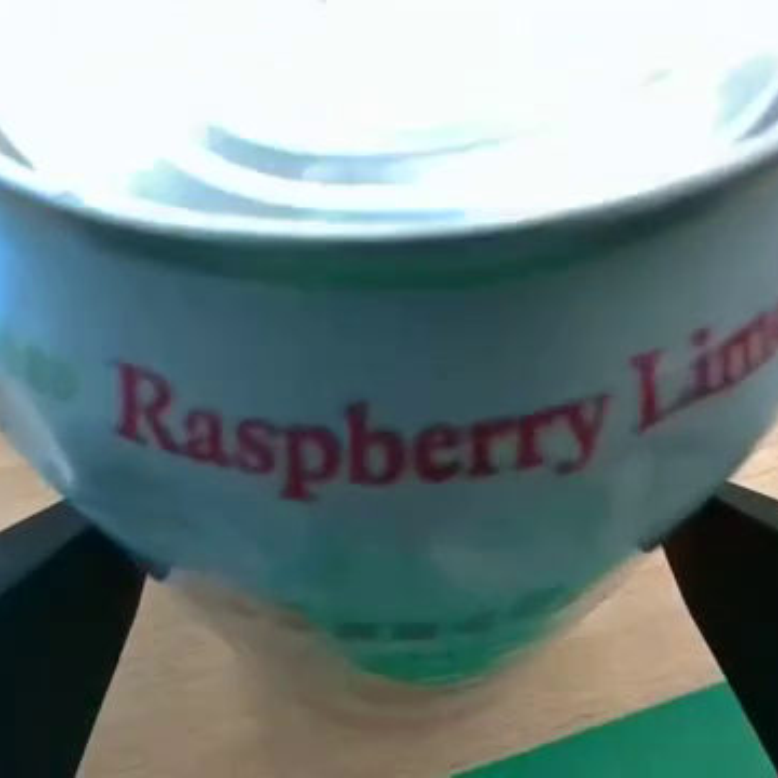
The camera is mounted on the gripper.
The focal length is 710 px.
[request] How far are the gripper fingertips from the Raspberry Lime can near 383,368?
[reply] 0.059 metres
